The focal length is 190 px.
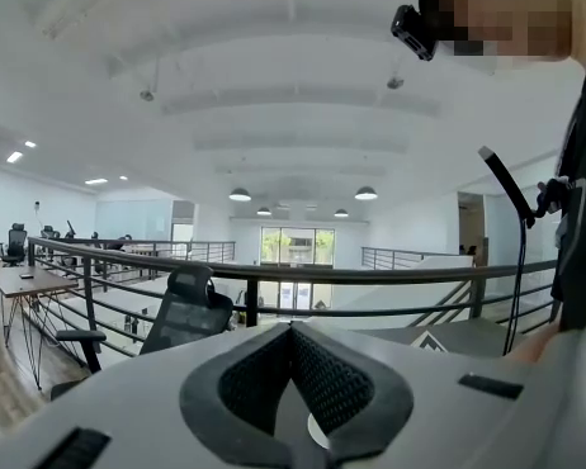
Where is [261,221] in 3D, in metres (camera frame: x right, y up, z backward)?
(-1.247, 0.531, -7.594)

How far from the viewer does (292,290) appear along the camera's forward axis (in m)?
9.480

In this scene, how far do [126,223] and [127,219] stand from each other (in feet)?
0.431

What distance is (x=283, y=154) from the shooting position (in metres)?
5.169

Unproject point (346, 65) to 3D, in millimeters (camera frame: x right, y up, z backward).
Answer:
(836, 2589, -2286)

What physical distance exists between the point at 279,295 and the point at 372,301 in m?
7.184

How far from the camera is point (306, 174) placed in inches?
236.56

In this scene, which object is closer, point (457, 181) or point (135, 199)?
point (457, 181)

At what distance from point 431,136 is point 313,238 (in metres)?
5.300

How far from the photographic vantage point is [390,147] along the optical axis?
4.368 m

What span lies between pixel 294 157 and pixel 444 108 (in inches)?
154.48

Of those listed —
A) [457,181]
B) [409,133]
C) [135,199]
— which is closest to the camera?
[457,181]

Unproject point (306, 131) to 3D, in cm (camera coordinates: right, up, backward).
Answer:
(32.4, 248.6, -424.1)

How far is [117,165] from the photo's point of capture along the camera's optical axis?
2.540 m

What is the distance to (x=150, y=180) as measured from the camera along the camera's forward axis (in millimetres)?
3546

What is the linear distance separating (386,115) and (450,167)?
165.8cm

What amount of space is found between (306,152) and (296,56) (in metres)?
2.870

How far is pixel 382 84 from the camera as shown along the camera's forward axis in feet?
8.407

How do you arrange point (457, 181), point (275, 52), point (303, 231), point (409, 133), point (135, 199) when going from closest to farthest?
point (275, 52) < point (457, 181) < point (409, 133) < point (135, 199) < point (303, 231)

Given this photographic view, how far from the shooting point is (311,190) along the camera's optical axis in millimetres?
7156

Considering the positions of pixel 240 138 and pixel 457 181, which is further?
pixel 240 138

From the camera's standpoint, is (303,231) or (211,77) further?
(303,231)

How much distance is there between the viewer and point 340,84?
2726 millimetres
